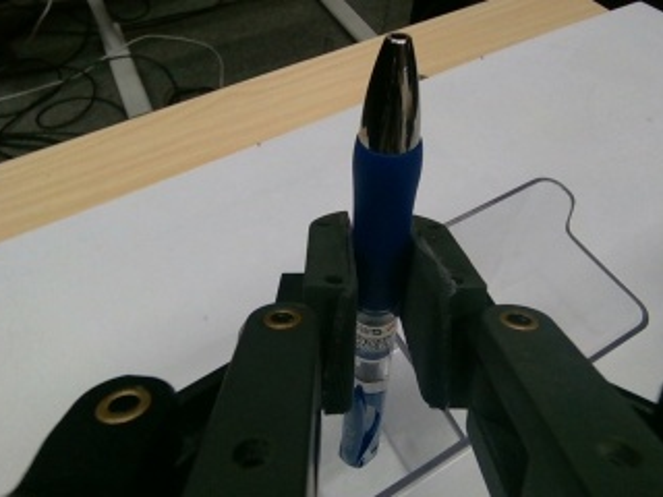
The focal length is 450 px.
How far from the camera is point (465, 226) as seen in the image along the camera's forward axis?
0.527 ft

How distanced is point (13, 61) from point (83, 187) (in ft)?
4.026

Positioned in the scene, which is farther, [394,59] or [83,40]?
[83,40]

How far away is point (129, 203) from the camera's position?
0.296 metres

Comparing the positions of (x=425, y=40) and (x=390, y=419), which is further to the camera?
(x=425, y=40)

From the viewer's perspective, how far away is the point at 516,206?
6.55 inches

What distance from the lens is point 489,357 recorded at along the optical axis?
2.75 inches

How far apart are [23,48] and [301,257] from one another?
5.569 feet

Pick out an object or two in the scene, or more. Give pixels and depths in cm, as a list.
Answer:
- blue pen (386,195): 9.1 cm

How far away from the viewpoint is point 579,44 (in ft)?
1.241

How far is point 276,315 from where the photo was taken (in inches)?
2.97

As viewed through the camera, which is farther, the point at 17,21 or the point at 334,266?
the point at 17,21

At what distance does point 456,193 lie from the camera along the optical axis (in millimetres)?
292

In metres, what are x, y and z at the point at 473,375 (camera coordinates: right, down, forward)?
(0.026, 0.023, 0.080)

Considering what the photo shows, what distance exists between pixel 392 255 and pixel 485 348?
0.034 metres

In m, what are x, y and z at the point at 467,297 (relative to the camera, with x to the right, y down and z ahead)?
(0.025, 0.009, 0.081)

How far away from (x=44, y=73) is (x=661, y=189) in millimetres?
1657

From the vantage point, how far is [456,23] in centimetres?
43.5
